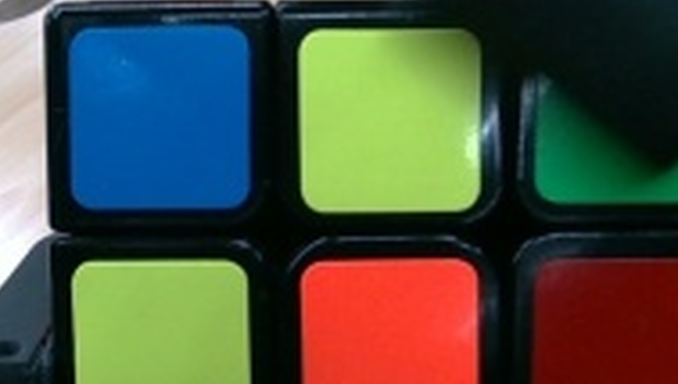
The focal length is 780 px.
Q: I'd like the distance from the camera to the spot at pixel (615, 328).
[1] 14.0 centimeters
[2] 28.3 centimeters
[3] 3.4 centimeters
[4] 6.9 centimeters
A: [4]
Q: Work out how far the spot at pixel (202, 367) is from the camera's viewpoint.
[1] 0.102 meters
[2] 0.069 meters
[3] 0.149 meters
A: [2]
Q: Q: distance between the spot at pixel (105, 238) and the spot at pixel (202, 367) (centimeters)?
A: 1.5 centimeters
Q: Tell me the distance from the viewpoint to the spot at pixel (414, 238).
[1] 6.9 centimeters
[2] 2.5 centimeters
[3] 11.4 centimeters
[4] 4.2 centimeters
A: [1]
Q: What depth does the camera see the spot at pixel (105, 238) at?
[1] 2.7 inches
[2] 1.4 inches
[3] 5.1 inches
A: [1]
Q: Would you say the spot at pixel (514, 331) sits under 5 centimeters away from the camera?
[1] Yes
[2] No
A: [2]
